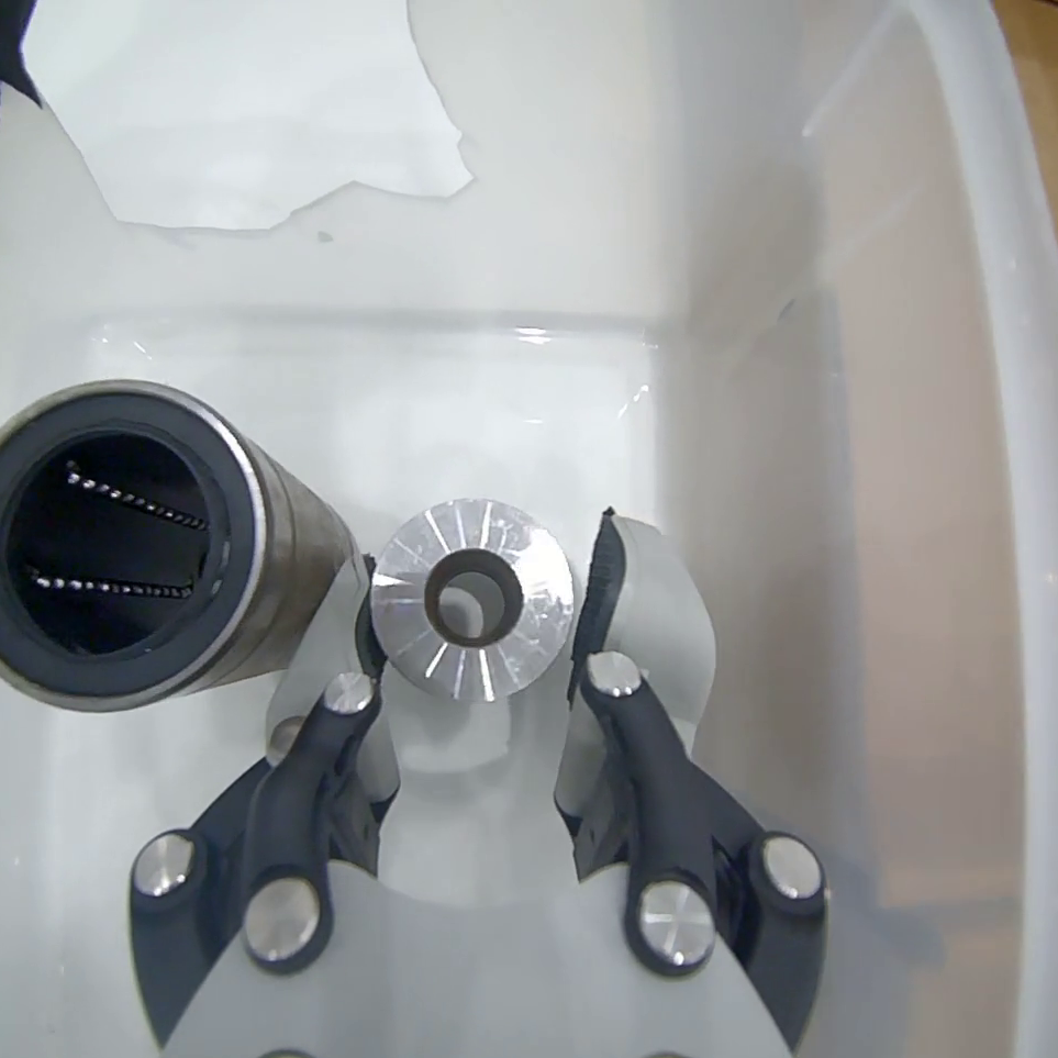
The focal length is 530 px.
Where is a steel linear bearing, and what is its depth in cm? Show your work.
Pixel: (257, 572)
Opposite edges: (44, 701), (223, 418)
Apparent size = √((223 - 44)² + (701 - 418)²) = 335 px
True size ≈ 5.0 cm
Depth = focal length · true size / apparent size = 530 · 5.0 / 335 = 7.9 cm
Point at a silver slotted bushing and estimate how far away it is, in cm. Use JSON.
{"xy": [521, 644], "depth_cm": 9.7}
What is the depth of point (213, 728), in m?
0.143
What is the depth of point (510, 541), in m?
0.101
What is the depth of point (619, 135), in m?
0.098
